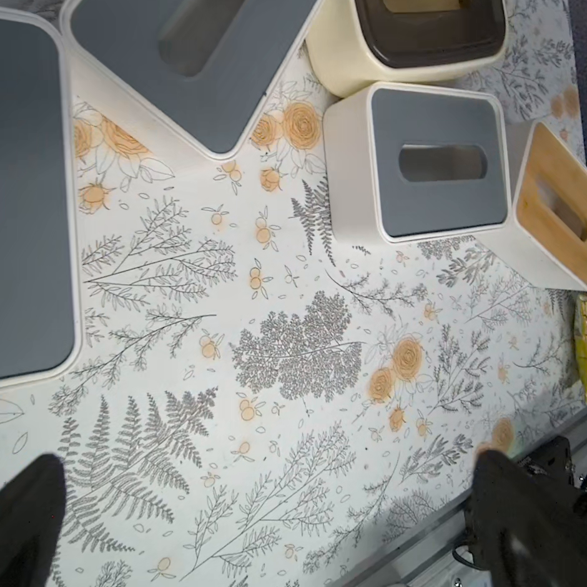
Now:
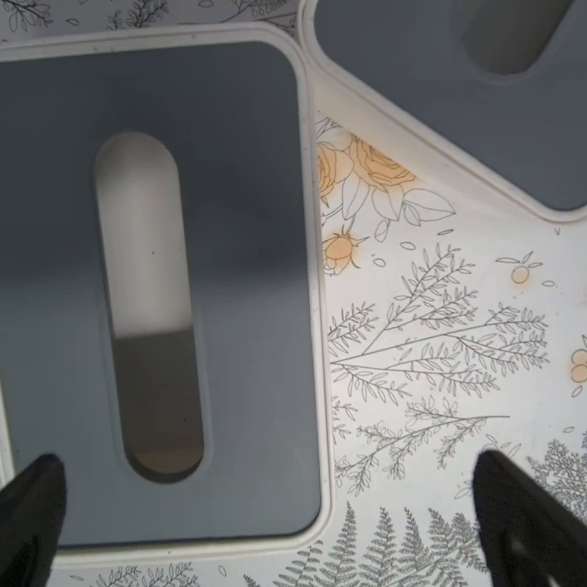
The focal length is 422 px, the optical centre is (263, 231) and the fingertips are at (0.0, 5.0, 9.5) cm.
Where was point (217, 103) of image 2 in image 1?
out of view
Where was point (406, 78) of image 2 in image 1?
[128, 68]
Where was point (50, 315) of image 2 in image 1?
out of view
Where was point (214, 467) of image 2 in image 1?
out of view
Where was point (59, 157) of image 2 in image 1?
out of view
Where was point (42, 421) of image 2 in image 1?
out of view
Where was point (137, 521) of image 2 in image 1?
out of view
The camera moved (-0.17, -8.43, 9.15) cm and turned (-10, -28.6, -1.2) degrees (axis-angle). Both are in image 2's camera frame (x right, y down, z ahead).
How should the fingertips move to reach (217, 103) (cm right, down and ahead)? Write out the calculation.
Same point in image 1: out of view, so can't triangulate
Depth by eye ≈ 14.2 cm
Right of the camera ≈ -1.6 cm
Down from the camera ≈ -4.1 cm
From the fingertips = (right, down, depth) − fingertips = (-1.6, -4.1, 14.2) − (0.0, 5.0, 9.5) = (-1.6, -9.1, 4.7) cm
Between the fingers? no
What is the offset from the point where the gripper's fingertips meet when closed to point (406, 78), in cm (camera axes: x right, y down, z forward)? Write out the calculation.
Same point in image 1: (128, 68)
Lens distortion: small, but non-square pixels can throw off triangulation
Depth by eye ≈ 14.1 cm
Right of the camera ≈ 4.8 cm
Down from the camera ≈ -4.8 cm
From the fingertips = (right, down, depth) − fingertips = (4.8, -4.8, 14.1) − (0.0, 5.0, 9.5) = (4.8, -9.8, 4.6) cm
Between the fingers? no
